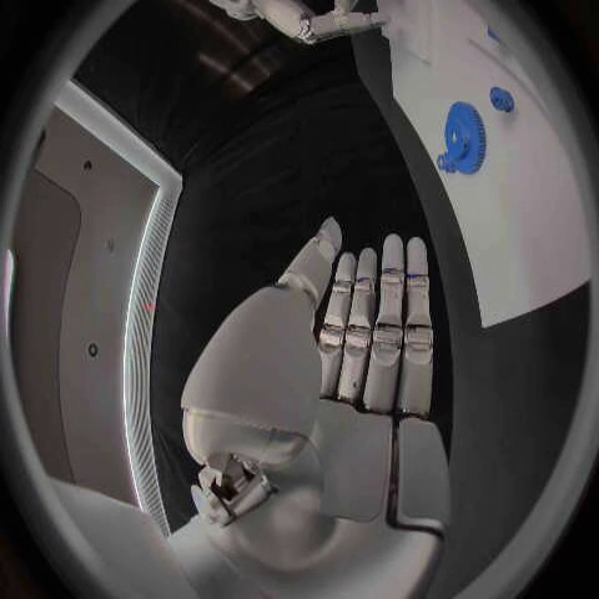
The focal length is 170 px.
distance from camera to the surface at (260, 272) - 668 mm
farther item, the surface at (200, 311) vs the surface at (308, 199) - The surface at (200, 311)
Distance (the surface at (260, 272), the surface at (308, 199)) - 314 mm
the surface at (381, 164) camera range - 540 mm
